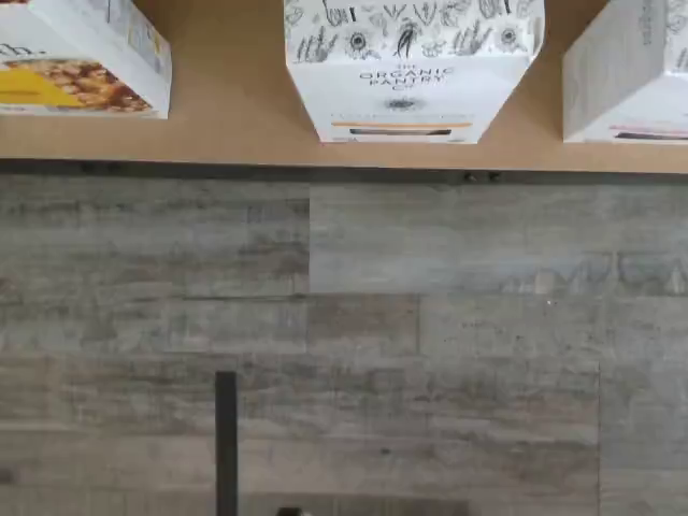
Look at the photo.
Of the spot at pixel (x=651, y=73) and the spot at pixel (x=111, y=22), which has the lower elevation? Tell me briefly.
The spot at pixel (x=111, y=22) is lower.

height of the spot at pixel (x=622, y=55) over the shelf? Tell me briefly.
It's 12.5 centimeters up.

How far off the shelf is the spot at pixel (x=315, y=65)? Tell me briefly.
It's 17.9 centimeters up.

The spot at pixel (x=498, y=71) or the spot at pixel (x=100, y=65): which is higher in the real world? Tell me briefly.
The spot at pixel (x=498, y=71) is higher.

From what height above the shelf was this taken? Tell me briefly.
It's 49.5 centimeters up.

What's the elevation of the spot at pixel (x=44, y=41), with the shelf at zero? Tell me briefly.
It's 16.3 centimeters up.

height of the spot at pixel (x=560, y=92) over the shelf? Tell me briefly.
Its height is 0.0 centimeters.

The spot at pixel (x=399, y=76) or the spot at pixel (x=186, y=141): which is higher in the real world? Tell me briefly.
It's the spot at pixel (x=399, y=76).

